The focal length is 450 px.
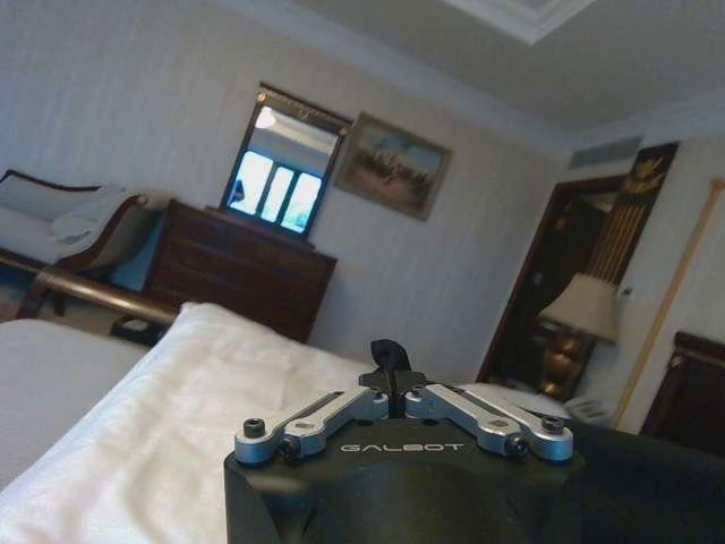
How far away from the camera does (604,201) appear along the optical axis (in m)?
3.373

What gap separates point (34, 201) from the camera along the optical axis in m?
3.037

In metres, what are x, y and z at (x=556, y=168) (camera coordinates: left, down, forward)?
(-1.631, -0.932, 3.793)

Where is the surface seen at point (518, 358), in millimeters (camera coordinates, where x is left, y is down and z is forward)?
(-1270, 672, 3704)

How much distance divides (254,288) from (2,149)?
2038 mm

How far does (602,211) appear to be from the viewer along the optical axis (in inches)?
137.56

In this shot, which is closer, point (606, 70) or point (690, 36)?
point (690, 36)

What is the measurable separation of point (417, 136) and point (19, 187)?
288.2 centimetres

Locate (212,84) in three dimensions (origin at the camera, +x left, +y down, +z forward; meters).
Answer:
(1.120, -1.417, 3.260)

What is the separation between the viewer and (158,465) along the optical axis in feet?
2.182

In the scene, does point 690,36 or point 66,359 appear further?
point 690,36

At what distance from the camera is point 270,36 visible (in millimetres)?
3268

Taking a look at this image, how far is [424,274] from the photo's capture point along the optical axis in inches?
146.45

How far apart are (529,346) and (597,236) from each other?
1028mm

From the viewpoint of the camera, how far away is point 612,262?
277.7cm

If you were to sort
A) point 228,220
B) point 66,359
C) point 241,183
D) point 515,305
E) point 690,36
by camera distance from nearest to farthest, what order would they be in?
point 66,359
point 690,36
point 228,220
point 241,183
point 515,305

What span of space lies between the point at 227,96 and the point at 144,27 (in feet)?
2.345

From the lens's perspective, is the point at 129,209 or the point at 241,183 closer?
the point at 129,209

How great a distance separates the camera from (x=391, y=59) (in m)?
3.425

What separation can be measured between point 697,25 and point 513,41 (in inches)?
36.88

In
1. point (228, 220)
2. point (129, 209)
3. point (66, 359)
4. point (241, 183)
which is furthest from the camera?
point (241, 183)

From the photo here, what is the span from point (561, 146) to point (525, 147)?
33.3cm

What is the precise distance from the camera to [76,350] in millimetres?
1295
